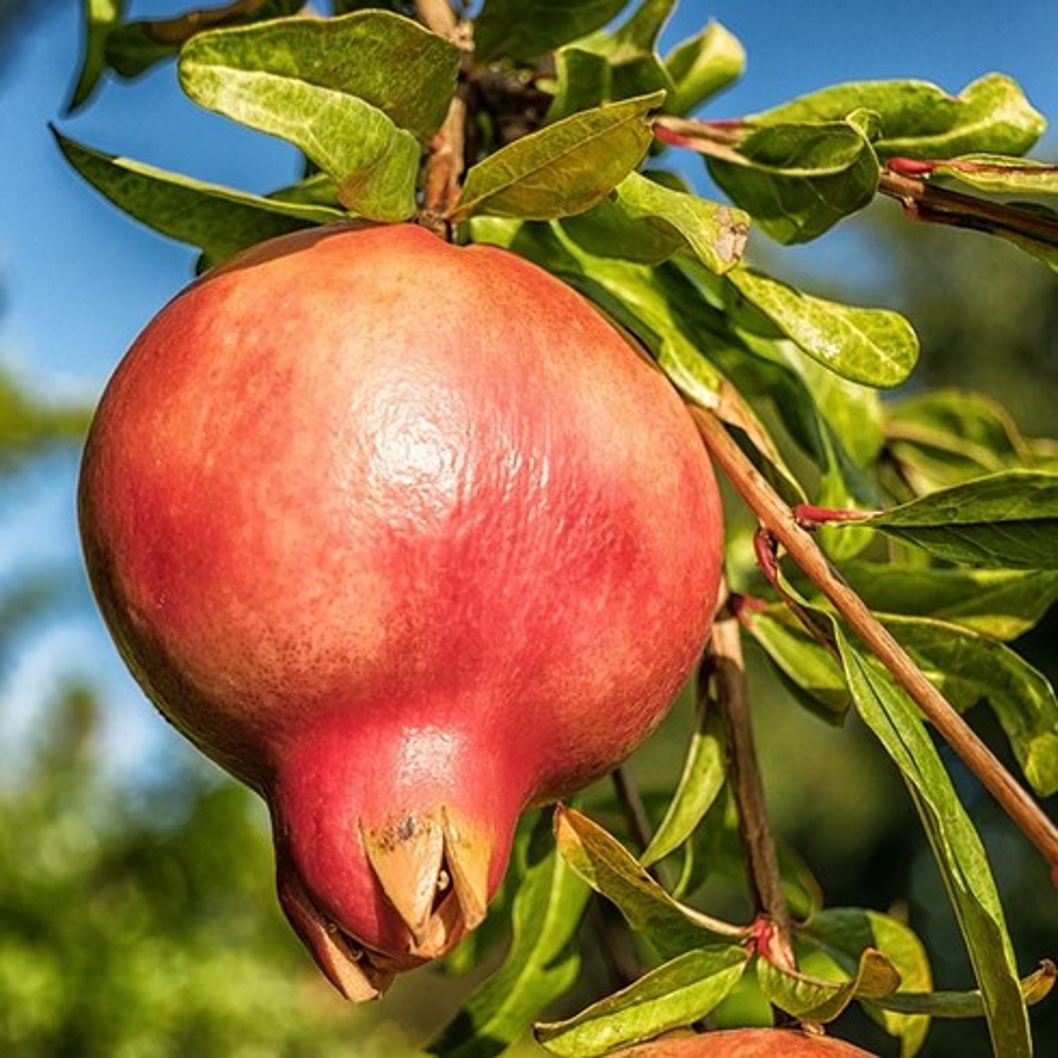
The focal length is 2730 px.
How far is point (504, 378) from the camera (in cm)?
35.6
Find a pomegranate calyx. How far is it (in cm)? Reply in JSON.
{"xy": [432, 875], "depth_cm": 34.6}
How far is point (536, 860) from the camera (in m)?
0.506
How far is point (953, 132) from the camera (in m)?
0.438
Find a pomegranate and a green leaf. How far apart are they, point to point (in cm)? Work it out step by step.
Pomegranate: pixel (398, 562), depth ≈ 34.5 cm
Green leaf: pixel (191, 204), depth ≈ 40.9 cm
Offset across the image ≈ 6.3 cm
Depth offset = 40.9 − 34.5 = 6.4 cm
Total distance = √(offset across the image² + depth offset²) = √(6.3² + 6.4²) = 9.0 cm
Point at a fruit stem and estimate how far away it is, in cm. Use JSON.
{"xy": [748, 782], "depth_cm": 43.5}
